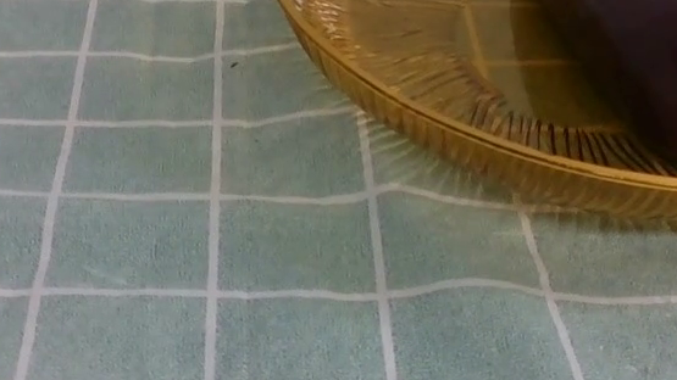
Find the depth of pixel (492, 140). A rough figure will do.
30 cm

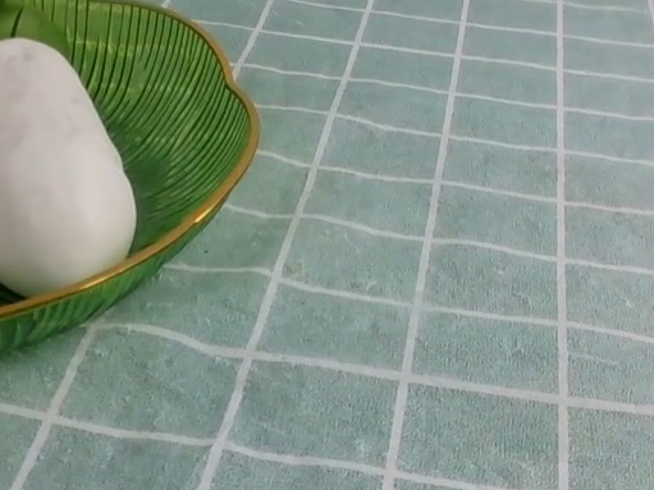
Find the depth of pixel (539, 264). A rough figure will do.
40 cm

